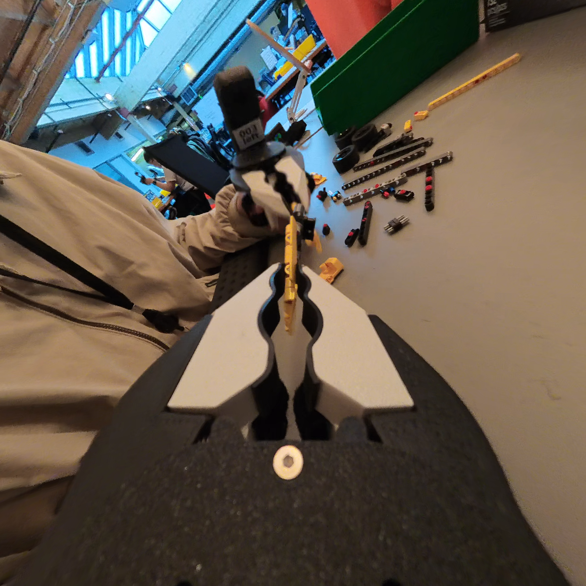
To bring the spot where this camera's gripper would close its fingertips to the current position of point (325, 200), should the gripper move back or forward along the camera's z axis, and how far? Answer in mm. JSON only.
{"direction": "forward", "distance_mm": 253}

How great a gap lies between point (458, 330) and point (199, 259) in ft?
1.492

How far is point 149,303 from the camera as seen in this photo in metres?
0.357

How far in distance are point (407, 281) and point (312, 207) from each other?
254 millimetres

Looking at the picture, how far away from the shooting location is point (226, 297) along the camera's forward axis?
14.11 inches

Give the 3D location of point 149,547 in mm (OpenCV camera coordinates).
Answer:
(-23, 41, 40)

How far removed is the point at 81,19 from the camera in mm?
3472

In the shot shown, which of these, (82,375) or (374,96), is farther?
(374,96)

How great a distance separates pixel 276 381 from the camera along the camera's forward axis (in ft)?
0.755

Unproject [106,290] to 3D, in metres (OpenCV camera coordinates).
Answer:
(-0.238, -0.004, 0.314)

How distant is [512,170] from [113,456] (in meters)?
0.318

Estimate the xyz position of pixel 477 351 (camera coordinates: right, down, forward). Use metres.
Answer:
(0.112, 0.036, 0.150)

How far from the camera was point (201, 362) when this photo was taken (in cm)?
7.6

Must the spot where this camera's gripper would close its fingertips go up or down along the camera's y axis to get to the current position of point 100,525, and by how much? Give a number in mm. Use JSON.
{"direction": "down", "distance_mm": 55}

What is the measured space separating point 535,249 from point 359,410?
0.188 metres

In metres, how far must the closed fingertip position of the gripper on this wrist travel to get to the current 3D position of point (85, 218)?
0.331

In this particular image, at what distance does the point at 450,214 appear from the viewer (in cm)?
22.8

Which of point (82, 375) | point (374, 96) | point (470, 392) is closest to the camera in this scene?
point (470, 392)

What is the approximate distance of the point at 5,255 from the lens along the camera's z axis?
10.50 inches

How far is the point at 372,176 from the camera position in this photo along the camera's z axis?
1.172 feet

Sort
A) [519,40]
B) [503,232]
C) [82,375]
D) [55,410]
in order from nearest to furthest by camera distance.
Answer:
[503,232] → [55,410] → [82,375] → [519,40]

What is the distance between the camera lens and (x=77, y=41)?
11.808 ft

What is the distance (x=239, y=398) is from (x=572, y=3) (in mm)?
576

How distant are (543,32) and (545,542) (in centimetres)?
53.6

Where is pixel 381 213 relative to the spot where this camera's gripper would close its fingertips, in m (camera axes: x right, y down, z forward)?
(0.107, -0.080, 0.142)

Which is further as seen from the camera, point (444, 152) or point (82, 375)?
point (444, 152)

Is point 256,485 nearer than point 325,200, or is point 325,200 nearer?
point 256,485
